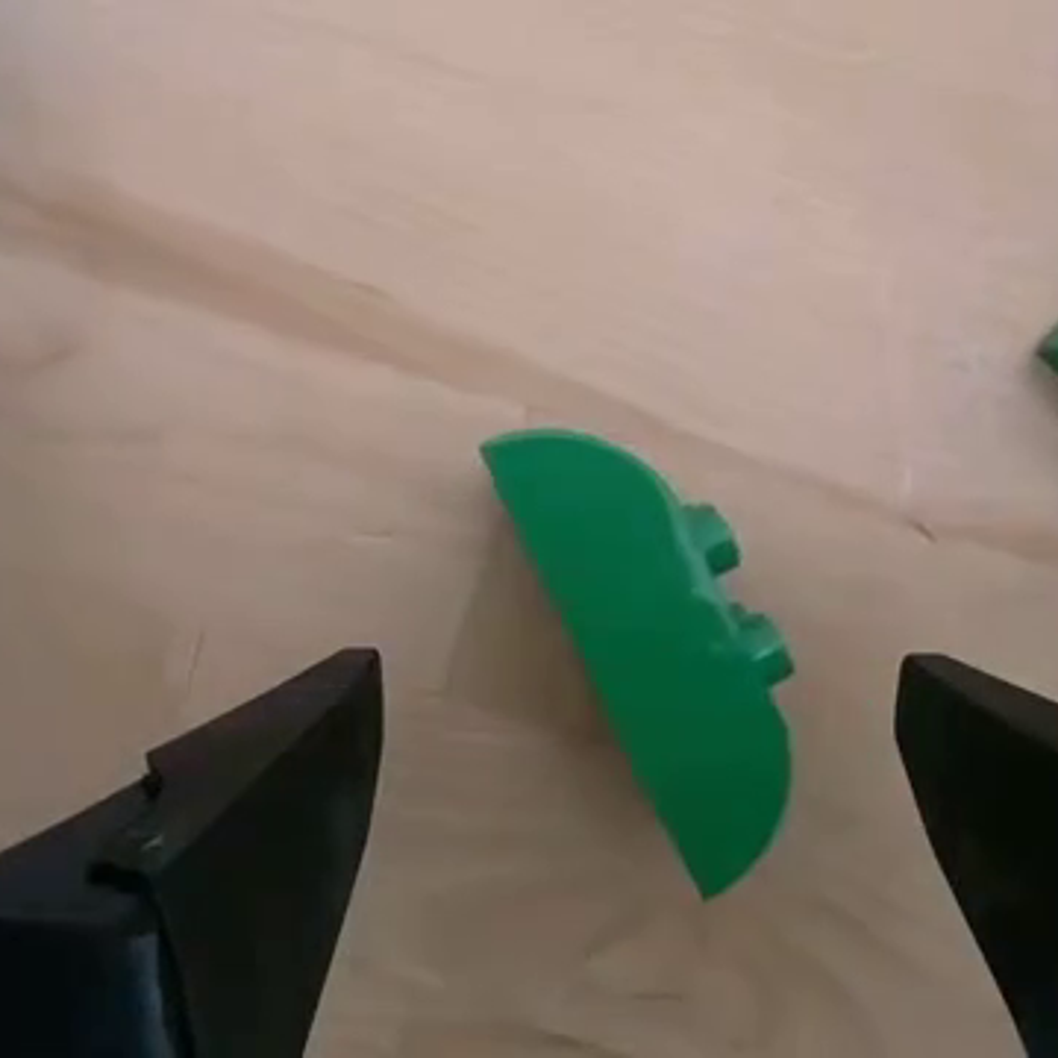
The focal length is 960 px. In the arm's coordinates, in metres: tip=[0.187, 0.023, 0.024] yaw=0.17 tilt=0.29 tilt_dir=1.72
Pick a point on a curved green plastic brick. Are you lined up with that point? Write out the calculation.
Curved green plastic brick: pixel (659, 653)
Going straight down, the gripper lands at: (622, 676)
Offset right in the picture ≈ 0.005 m
Offset up in the picture ≈ 0.003 m
Picture right, in the arm's axes = (cos(yaw), sin(yaw)) = (cos(0.17), sin(0.17)) = (0.986, 0.169)
Picture up, in the arm's axes = (-sin(yaw), cos(yaw)) = (-0.169, 0.986)
Move = offset right * picture right + offset up * picture up = 0.005 * (0.986, 0.169) + 0.003 * (-0.169, 0.986) = (0.004, 0.004) m
New position = tip + move = (0.187, 0.023) + (0.004, 0.004) = (0.191, 0.027) m
Length of the move = sqrt(0.004^2 + 0.004^2) = 0.006 m
Lined up (within 0.02 m)? 0.006 < 0.02, so yes
